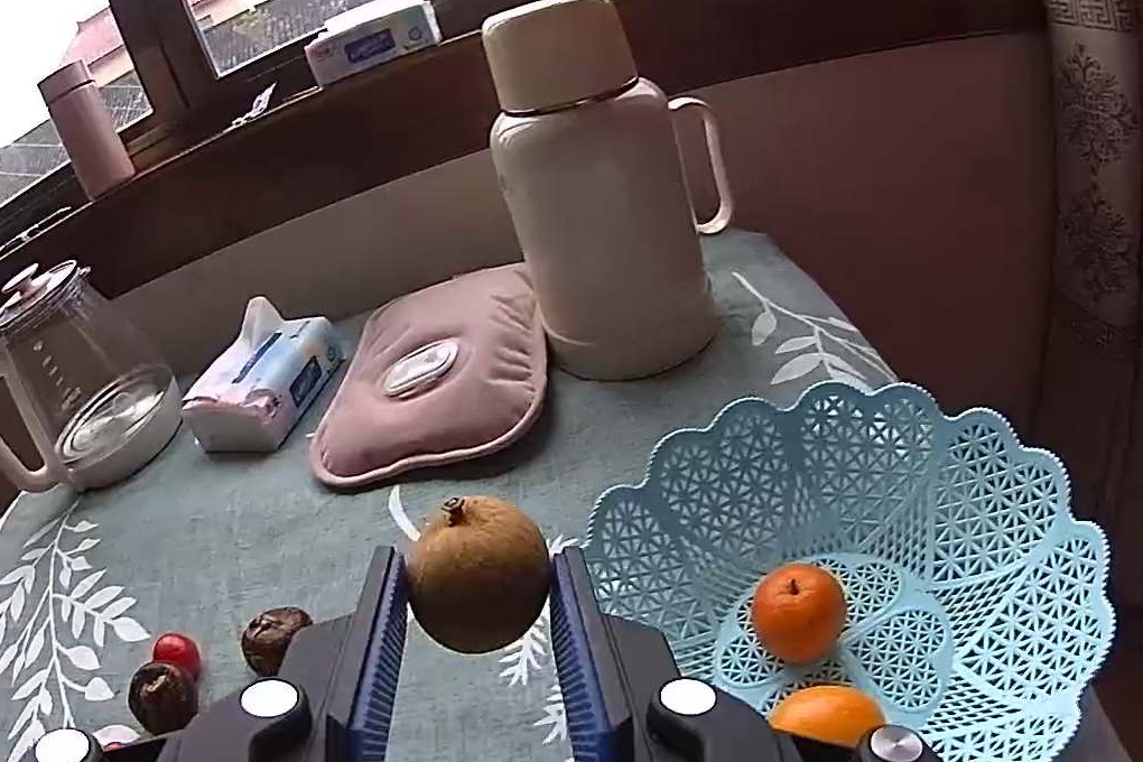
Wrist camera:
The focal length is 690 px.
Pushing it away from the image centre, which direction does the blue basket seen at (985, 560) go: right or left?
right
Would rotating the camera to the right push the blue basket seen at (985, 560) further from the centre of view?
no
